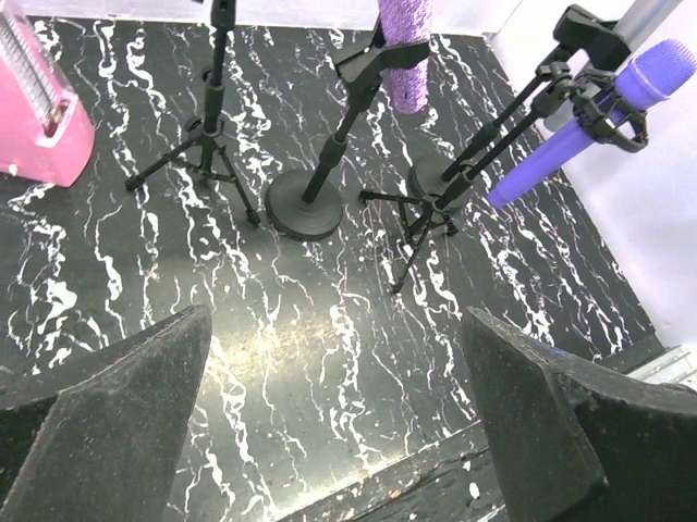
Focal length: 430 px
1. What's the horizontal offset of the glittery purple microphone at <405, 19> from the tool tip in this view (millimeters)? Positive means right.
+54
2. How far is the fingertip position from the round-base stand at <303, 222> (millimeters)?
437
3. How distant is the dark purple microphone at <659, 71> from the gripper fingertips (millimeters)?
405
